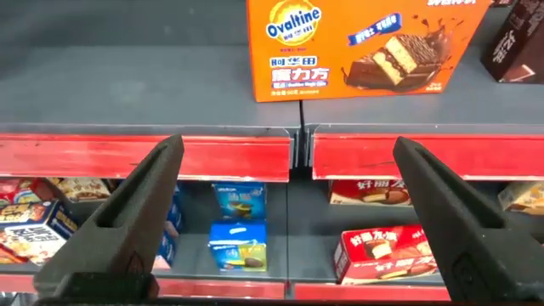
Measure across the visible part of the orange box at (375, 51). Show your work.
Actual size ≈ 17.2 cm
Endpoints: (250, 51), (464, 51)
Size in pixels = 464 - 250 = 214 px
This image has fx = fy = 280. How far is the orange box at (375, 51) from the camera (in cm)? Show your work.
Distance from the camera = focal length × actual size / size in pixels = 280 × 17.2 / 214 = 22.5 cm
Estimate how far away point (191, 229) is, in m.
0.610
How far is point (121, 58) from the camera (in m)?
0.317
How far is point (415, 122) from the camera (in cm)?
22.8
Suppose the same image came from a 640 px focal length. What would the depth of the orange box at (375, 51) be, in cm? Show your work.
Distance from the camera = focal length × actual size / size in pixels = 640 × 17.2 / 214 = 51.4 cm
